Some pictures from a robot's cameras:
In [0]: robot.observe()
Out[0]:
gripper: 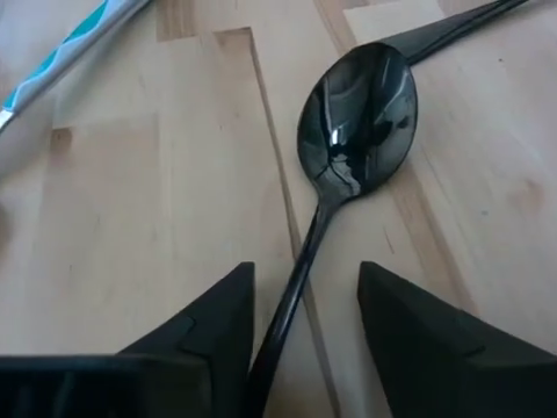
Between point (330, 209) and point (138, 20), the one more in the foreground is point (330, 209).
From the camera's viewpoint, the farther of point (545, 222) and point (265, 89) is point (265, 89).
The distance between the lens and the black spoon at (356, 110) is 4.9 inches.
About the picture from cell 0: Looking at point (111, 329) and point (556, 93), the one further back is point (556, 93).
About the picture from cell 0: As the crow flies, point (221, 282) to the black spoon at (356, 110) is 2.9 inches.
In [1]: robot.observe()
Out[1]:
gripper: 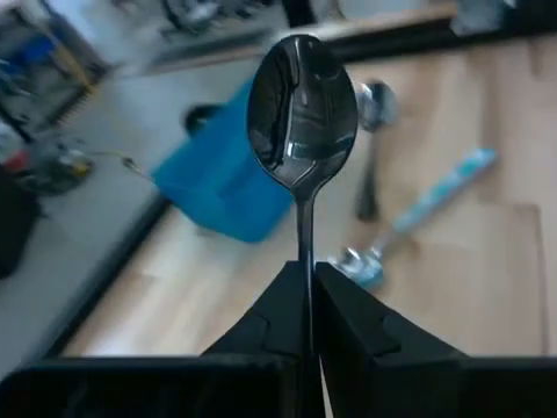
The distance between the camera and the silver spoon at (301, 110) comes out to 3.8 inches.
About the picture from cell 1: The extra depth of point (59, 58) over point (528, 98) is 157.6 inches.
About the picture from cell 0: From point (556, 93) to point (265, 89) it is 4.4 inches.
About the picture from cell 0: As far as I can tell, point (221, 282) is 3.5 inches from the camera.
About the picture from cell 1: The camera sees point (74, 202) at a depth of 93.7 inches.
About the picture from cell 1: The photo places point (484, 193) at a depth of 12.1 inches.
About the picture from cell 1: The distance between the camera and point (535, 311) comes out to 9.1 inches.
